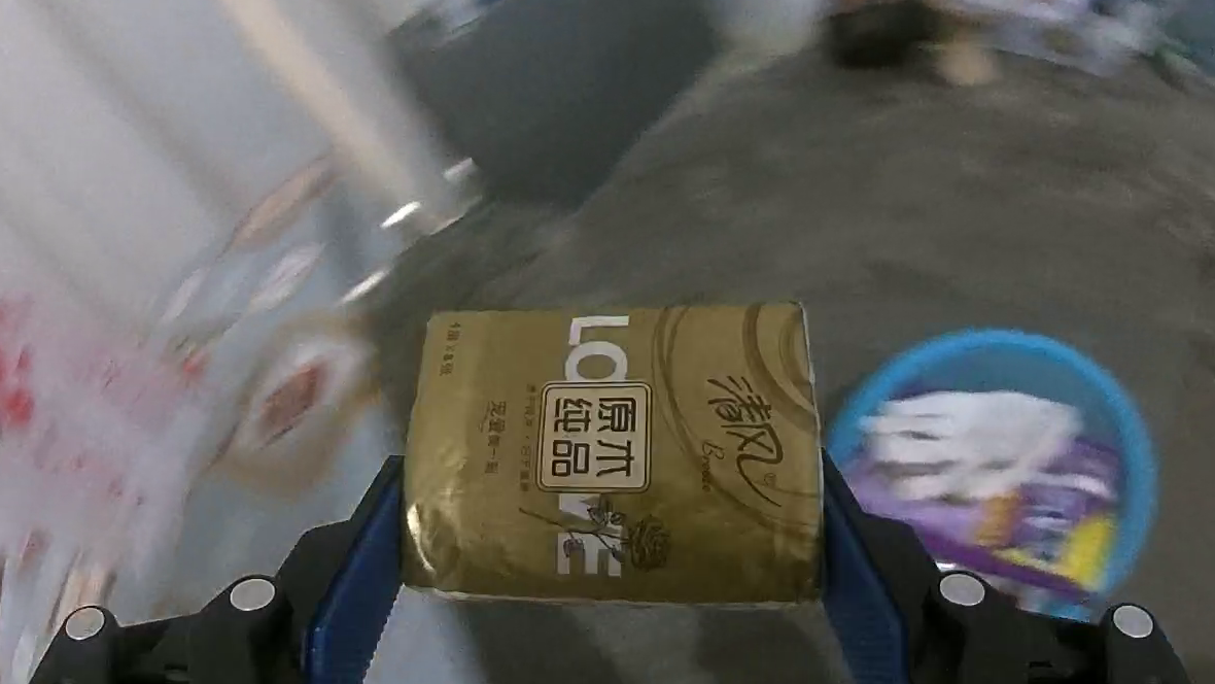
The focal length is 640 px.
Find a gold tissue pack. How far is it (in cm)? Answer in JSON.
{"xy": [615, 453], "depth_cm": 9.3}
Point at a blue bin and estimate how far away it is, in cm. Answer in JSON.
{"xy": [1119, 414], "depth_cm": 33.7}
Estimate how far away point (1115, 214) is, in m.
0.64
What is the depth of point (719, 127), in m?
1.10
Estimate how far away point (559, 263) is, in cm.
102.3
